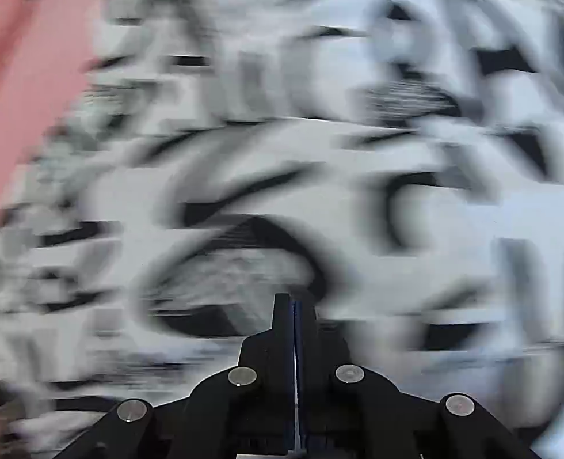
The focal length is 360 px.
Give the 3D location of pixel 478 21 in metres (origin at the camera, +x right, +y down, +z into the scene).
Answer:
(0.131, -0.135, 0.177)

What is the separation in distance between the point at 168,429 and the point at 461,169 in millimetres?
176

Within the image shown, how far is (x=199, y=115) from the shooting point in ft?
0.835

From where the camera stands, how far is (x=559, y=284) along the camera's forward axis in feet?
0.405

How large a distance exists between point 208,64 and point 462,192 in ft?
0.688

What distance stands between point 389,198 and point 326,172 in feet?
0.135

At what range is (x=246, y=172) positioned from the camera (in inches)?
8.91

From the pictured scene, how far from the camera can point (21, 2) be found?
0.808 metres

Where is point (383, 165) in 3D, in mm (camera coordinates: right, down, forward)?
(57, -35, 190)

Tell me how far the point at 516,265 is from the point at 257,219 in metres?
0.146

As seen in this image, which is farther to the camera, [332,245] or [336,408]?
[332,245]

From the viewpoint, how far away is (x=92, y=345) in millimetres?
228

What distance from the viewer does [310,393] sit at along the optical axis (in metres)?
0.075

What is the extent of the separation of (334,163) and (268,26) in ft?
0.434

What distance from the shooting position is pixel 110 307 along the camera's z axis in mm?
231

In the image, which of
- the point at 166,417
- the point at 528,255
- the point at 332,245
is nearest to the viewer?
the point at 166,417

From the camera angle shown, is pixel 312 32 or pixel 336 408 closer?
pixel 336 408

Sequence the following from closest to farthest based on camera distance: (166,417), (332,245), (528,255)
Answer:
(166,417)
(528,255)
(332,245)

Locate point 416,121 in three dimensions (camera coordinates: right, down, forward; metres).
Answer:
(0.079, -0.062, 0.188)

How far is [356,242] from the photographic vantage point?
184 mm

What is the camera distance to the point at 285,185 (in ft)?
0.699

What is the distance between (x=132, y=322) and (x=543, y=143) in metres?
0.274

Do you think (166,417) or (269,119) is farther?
(269,119)
